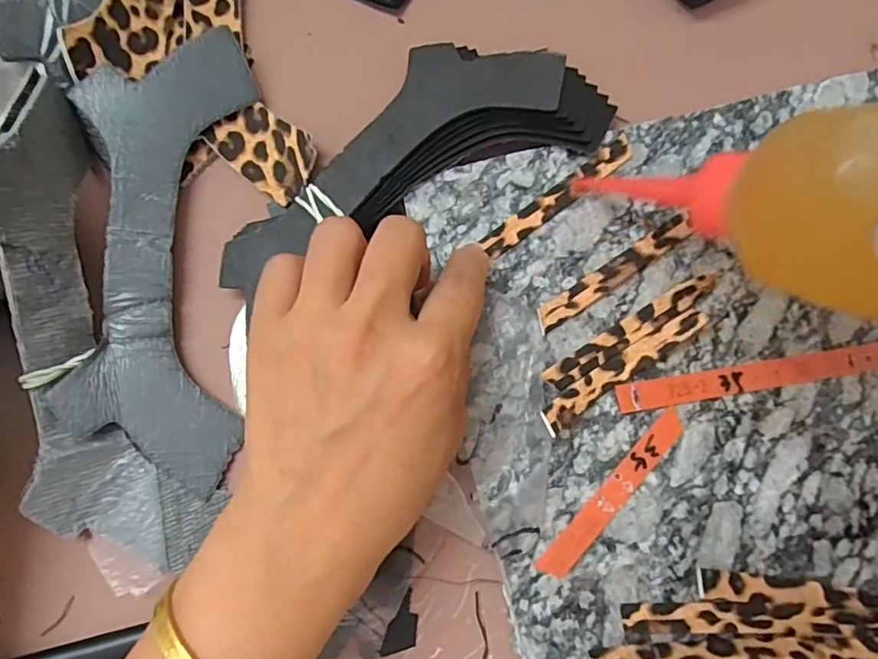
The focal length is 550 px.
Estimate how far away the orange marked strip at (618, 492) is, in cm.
22.9
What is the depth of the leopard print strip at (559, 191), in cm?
25.1
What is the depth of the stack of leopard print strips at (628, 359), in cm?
23.5
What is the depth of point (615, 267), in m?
0.243
